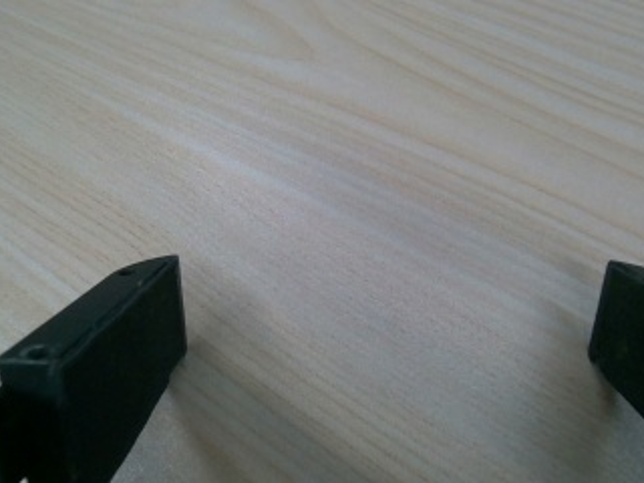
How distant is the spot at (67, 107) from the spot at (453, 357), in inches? Roughly 5.3 in in a straight line.
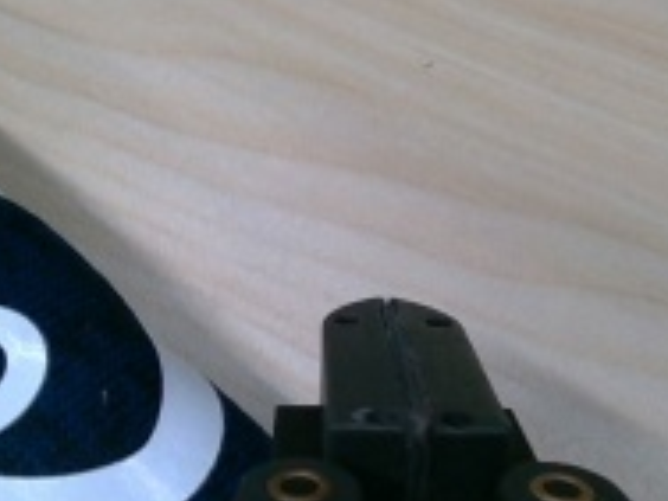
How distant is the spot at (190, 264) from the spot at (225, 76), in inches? Roughly 1.8 in in a straight line.
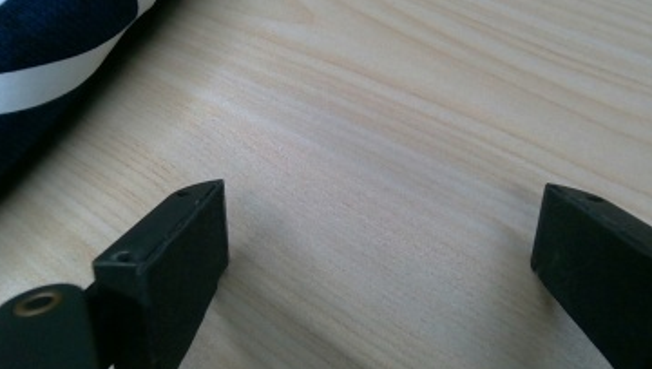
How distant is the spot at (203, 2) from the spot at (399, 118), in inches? Roughly 3.6 in in a straight line.
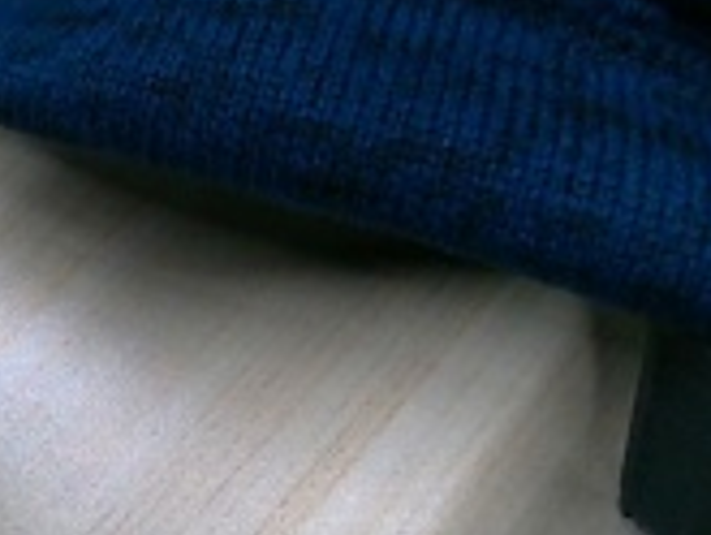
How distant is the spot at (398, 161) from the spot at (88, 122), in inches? Roughly 1.2 in in a straight line.
